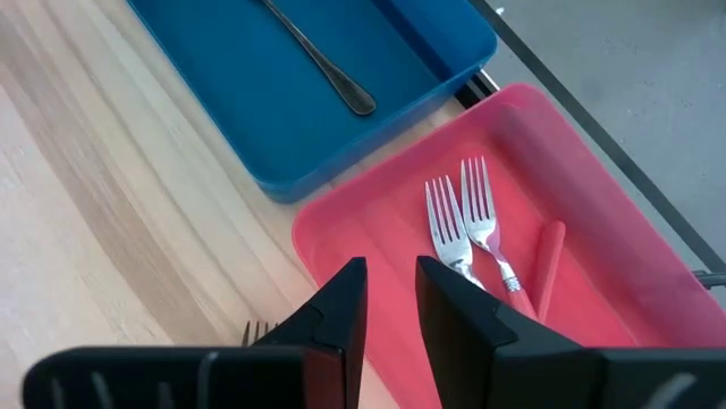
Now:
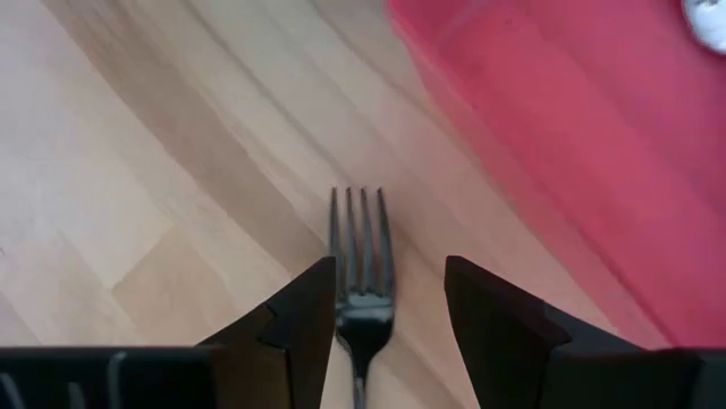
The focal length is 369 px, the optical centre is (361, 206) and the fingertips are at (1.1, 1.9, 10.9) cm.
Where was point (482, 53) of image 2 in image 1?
[342, 248]
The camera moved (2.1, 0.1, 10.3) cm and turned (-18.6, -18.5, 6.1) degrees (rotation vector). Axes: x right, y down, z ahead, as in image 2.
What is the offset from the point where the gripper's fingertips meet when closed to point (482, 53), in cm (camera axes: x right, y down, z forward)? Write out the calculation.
Same point in image 1: (342, 248)
Lens distortion: small
Corrected for the turn = (342, 248) rotated by (18.6, 18.5, -6.1) degrees = (463, 120)
Disparity in y = 120 − 53 = 67 px
Pixels from centre = 120 − 206 = -86 px
Depth = (focal length × move down − pixels from centre × move ahead) / disparity = (369 × 0.1 − (-86) × 10.3) / 67 = (36.9 − (-885.8)) / 67 = 922.7 / 67 = 13.8 cm
Right of the camera = (x − centre x) × depth / focal length = (482 − 361) × 13.8 / 369 = 4.5 cm
Down from the camera = (y − centre y) × depth / focal length = (53 − 206) × 13.8 / 369 = -5.7 cm
From the fingertips = (right, down, depth) − fingertips = (4.5, -5.7, 13.8) − (1.1, 1.9, 10.9) = (3.4, -7.6, 2.9) cm
Between the fingers? no
